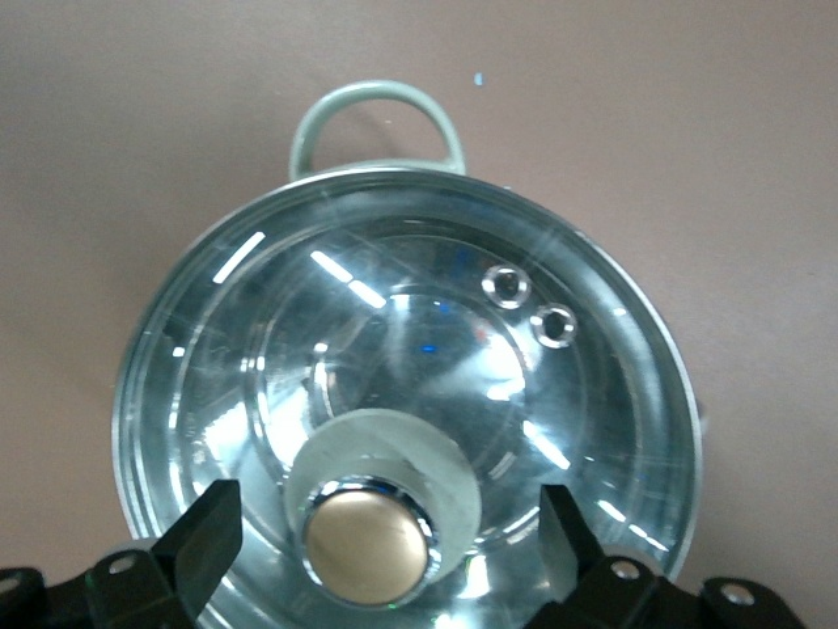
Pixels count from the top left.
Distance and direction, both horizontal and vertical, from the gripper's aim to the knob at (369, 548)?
0.5cm left, 0.1cm down.
